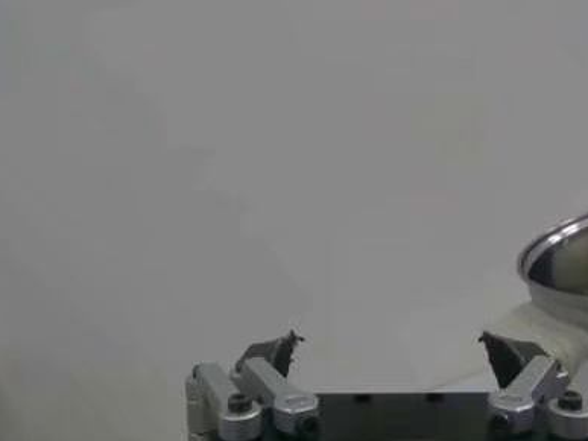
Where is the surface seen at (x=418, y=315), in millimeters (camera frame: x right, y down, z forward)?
(172, 131, 670)

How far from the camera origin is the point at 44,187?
66.4 centimetres

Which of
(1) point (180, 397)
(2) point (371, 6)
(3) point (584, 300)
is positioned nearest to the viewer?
(3) point (584, 300)

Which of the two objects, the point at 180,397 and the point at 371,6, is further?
the point at 180,397

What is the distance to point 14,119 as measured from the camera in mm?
655

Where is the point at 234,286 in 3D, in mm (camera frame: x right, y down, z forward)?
(-75, 87, 674)

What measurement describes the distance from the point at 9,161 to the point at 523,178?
65.2 centimetres

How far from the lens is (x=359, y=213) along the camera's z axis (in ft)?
2.148

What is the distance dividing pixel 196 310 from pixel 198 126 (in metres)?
0.238

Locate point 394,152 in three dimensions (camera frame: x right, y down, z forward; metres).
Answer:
(0.132, -0.088, 0.643)

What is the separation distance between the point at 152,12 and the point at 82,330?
41.0 centimetres

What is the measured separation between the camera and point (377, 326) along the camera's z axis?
674 millimetres

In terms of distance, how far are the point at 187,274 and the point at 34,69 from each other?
30.6 cm

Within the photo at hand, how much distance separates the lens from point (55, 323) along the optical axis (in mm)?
687

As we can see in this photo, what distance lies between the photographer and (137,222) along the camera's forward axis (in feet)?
2.187

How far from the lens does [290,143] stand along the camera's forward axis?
0.647 metres

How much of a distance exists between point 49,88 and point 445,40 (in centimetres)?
49.3

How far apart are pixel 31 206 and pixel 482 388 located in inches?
24.17

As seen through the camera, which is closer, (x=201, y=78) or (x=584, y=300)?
(x=584, y=300)

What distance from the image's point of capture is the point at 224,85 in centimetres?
64.2

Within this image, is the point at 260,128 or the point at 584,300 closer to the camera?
the point at 584,300

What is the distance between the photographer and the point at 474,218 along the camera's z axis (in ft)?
2.128

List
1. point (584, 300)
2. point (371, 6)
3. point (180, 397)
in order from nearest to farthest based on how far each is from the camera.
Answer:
point (584, 300) < point (371, 6) < point (180, 397)
